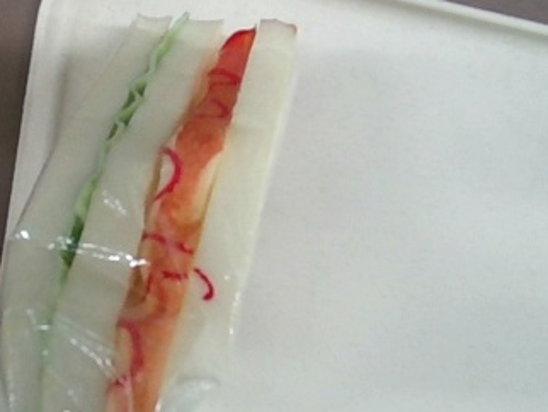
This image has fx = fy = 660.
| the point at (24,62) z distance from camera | 22.7 centimeters |
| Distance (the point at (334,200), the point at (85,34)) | 10.9 centimeters |
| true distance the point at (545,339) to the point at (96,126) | 21.3 centimeters |
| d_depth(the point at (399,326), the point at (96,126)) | 13.0 centimeters |
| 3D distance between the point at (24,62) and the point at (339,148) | 11.9 centimeters |
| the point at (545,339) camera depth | 27.9 centimeters |
